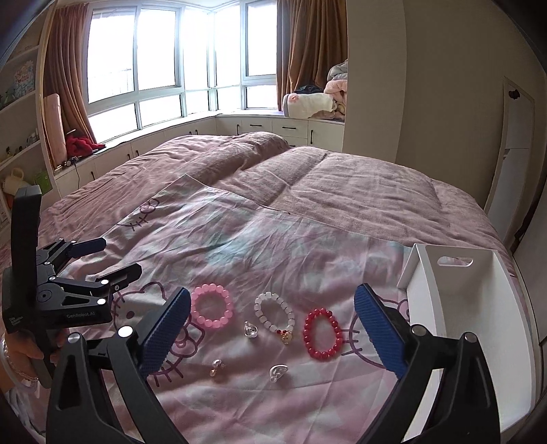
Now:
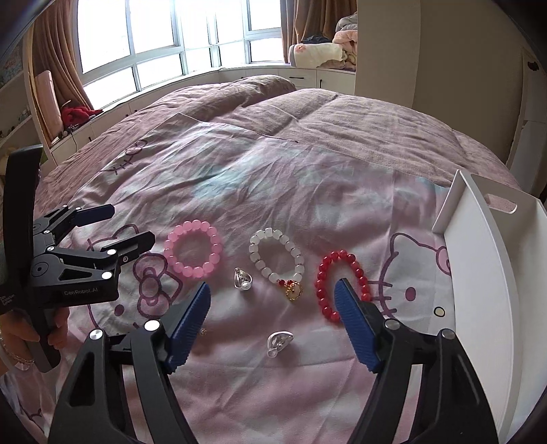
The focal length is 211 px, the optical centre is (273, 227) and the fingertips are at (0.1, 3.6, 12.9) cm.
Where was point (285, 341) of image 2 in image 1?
[282, 371]
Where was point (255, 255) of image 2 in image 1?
[259, 312]
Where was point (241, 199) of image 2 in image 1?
[246, 268]
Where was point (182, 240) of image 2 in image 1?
[201, 298]
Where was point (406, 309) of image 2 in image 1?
[369, 348]
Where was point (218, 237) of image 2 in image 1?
[230, 298]
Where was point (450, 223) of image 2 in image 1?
[411, 281]
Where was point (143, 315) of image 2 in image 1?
[174, 354]
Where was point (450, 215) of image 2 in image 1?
[410, 275]
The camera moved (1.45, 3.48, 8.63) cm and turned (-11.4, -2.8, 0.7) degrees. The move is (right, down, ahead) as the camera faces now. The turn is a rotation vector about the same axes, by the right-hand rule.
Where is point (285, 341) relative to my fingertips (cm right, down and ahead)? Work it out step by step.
In image 1: (282, 371)
Lens distortion: too large to triangulate
Depth by eye ≈ 17.1 cm
Right of the camera ≈ 1.1 cm
Down from the camera ≈ 10.4 cm
Offset = (right, down, depth) - fingertips = (1.1, 10.4, 17.1) - (0.1, 3.6, 12.9) = (1.0, 6.8, 4.2) cm
Between the fingers? no
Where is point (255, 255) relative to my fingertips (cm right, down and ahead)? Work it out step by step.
In image 1: (259, 312)
Lens distortion: too large to triangulate
Depth by eye ≈ 22.5 cm
Right of the camera = (x - centre x) · depth / focal length = (255 - 273) · 22.5 / 211 = -1.9 cm
Down from the camera = (y - centre y) · depth / focal length = (255 - 227) · 22.5 / 211 = 3.0 cm
Offset = (right, down, depth) - fingertips = (-1.9, 3.0, 22.5) - (0.1, 3.6, 12.9) = (-2.0, -0.6, 9.6) cm
Between the fingers? no
